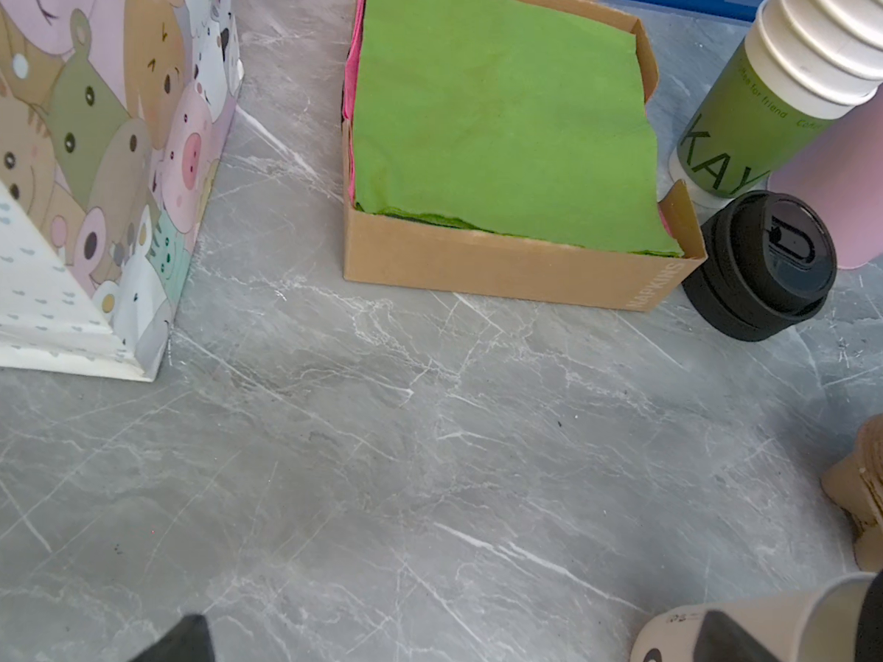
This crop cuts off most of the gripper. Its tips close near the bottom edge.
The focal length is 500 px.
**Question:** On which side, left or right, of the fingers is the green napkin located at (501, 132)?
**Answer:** right

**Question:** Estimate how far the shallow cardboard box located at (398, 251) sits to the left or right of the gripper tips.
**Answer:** 3.3 centimeters to the left

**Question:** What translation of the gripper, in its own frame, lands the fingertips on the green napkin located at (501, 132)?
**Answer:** 2.6 centimeters to the right, then 6.7 centimeters up, then 26.3 centimeters forward

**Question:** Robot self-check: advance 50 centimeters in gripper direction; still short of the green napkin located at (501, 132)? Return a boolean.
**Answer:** false

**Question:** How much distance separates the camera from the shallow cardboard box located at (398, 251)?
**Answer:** ~26.5 centimeters

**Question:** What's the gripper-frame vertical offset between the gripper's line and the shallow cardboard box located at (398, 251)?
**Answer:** 1.6 centimeters up

